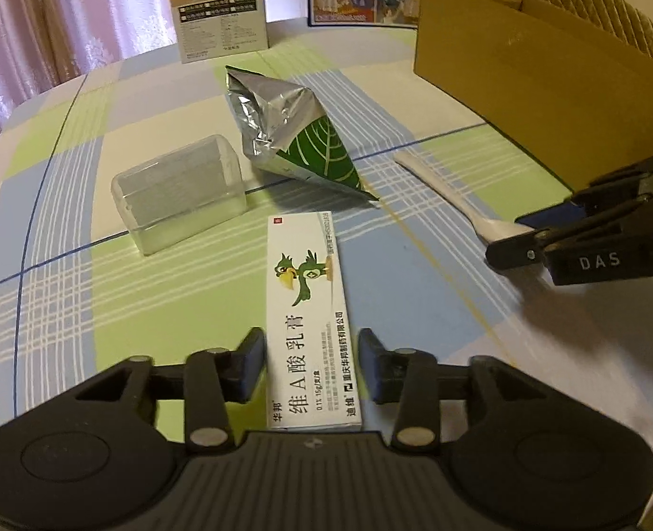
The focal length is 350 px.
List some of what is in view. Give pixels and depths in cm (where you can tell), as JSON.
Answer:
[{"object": "clear plastic case", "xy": [180, 200]}, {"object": "brown cardboard box", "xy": [533, 76], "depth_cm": 24.6}, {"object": "checked desk", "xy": [59, 309], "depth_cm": 19.3}, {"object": "white ointment carton", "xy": [309, 323]}]

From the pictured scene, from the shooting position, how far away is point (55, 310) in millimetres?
192

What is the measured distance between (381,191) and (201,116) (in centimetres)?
20.8

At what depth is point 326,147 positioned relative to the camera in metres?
0.240

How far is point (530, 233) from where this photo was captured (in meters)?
0.171

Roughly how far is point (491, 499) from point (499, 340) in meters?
0.161

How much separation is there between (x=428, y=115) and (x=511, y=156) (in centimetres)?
9.6

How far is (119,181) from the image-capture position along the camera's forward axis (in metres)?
0.201

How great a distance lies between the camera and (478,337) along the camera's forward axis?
7.41 inches

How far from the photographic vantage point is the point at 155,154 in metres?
0.290

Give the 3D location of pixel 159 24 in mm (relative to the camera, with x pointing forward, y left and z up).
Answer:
(1010, 635, 915)

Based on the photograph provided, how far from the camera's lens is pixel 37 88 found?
0.873m

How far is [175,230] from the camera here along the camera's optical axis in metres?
0.231

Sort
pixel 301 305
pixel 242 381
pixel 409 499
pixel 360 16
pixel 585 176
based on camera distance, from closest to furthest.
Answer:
1. pixel 409 499
2. pixel 242 381
3. pixel 301 305
4. pixel 585 176
5. pixel 360 16

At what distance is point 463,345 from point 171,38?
4.761 ft

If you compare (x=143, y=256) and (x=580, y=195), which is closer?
(x=580, y=195)

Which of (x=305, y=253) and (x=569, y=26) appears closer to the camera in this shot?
(x=305, y=253)

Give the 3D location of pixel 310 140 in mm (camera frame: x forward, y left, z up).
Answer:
(232, 10, 85)
